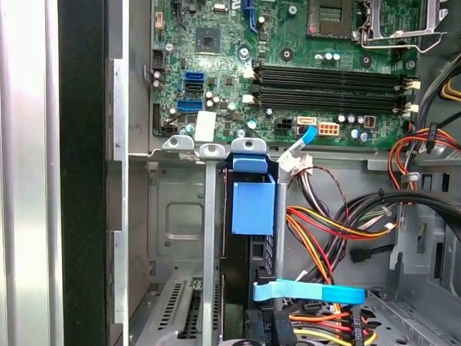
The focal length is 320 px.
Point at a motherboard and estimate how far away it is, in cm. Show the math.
Pixel: (279, 66)
Edge pixels: (151, 66), (413, 75)
Span in the image = √((413 - 151)² + (75 - 66)²) = 262 px
Real span ≈ 23.9 cm
Distance = focal length · real span / span in the image = 320 · 23.9 / 262 = 29.2 cm
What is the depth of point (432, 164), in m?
0.268
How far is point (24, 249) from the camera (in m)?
0.308
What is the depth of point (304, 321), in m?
0.270
